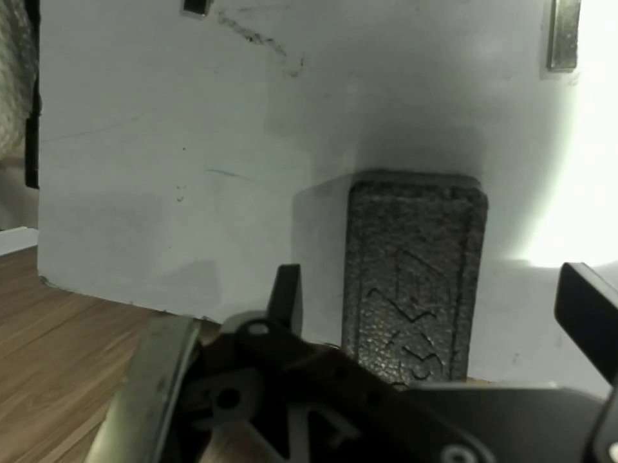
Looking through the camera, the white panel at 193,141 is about 21.1 centimetres away.
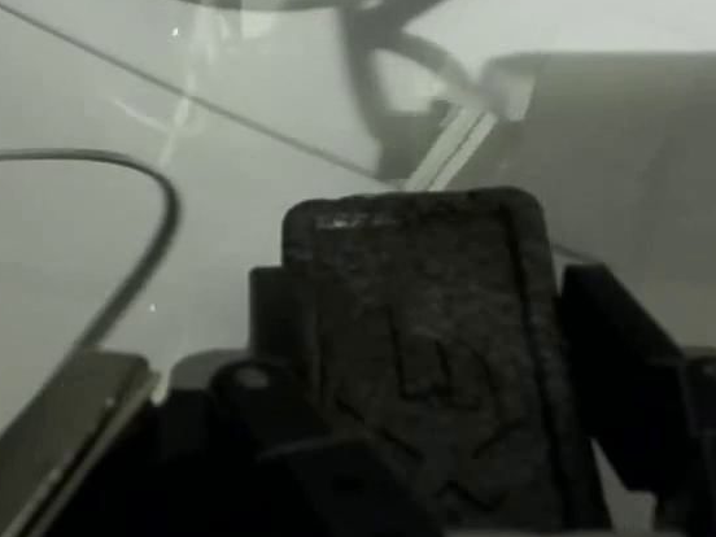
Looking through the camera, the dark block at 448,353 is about 15.8 centimetres away.
